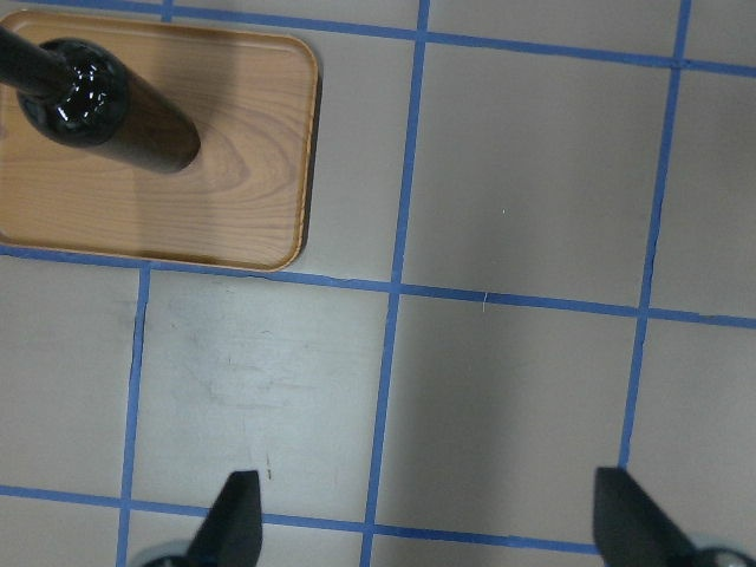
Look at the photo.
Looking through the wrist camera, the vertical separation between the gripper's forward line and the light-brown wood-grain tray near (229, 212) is 8.9 centimetres up.
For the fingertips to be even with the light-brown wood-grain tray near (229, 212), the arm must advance 37.4 centimetres.
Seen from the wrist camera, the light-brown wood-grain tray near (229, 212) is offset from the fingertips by 15.8 centimetres to the left.
